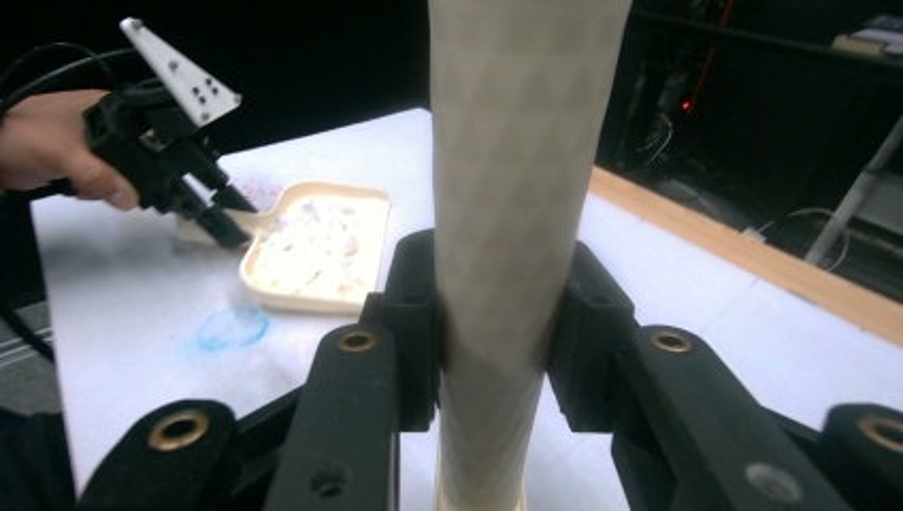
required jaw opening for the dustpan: 113 millimetres
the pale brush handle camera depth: 68 millimetres
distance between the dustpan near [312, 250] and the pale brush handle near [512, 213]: 375 millimetres
